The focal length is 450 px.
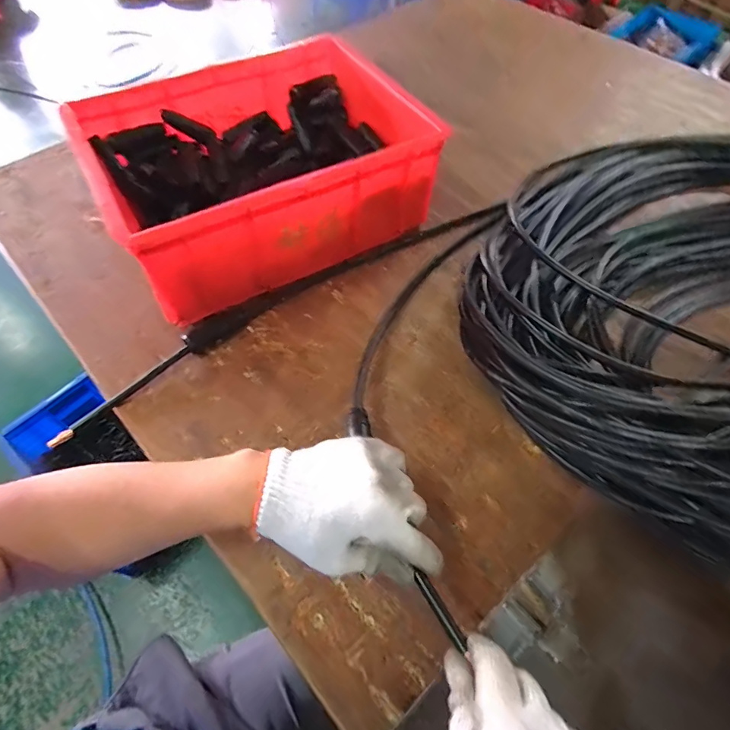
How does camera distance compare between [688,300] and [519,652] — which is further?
[688,300]

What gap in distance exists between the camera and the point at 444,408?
0.502m

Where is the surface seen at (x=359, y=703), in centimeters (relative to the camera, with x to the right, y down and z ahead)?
(-0.4, 27.2, 35.9)

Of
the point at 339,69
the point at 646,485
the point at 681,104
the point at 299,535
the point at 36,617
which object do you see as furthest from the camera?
the point at 36,617

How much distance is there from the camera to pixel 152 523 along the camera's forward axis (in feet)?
1.111

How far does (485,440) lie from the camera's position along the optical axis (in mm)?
482

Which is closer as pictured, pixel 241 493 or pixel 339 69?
pixel 241 493

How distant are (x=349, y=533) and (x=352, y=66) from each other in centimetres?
65.2

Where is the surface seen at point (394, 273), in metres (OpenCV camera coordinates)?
(0.041, -0.125, 0.620)

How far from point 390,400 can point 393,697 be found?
27.0cm

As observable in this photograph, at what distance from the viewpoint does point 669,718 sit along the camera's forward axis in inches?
13.82

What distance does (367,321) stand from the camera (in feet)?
1.915

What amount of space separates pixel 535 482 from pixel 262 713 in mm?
349

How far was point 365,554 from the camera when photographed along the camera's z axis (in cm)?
34.5

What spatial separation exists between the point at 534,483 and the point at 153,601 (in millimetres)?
1031

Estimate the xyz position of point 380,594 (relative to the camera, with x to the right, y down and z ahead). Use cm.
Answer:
(1.4, 20.8, 40.7)

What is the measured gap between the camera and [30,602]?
41.90 inches

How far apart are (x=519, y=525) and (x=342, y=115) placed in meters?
0.612

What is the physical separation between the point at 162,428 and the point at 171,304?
0.484 feet

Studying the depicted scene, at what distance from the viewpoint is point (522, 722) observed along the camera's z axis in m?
0.251

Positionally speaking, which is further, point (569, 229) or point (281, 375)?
point (569, 229)

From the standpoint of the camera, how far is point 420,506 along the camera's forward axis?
36.2 centimetres

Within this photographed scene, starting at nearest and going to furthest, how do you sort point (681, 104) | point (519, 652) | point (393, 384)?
point (519, 652) → point (393, 384) → point (681, 104)
